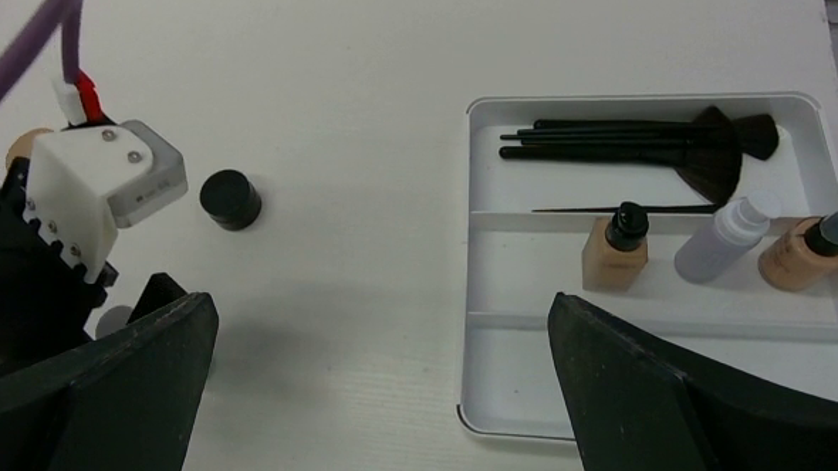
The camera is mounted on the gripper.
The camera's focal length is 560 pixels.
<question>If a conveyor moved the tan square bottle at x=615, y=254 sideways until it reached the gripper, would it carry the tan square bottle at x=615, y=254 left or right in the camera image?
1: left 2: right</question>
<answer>1</answer>
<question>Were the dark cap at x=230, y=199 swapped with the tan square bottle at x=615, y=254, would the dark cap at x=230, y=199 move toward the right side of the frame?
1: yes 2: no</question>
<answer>1</answer>
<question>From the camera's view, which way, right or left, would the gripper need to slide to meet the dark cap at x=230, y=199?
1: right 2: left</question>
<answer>2</answer>
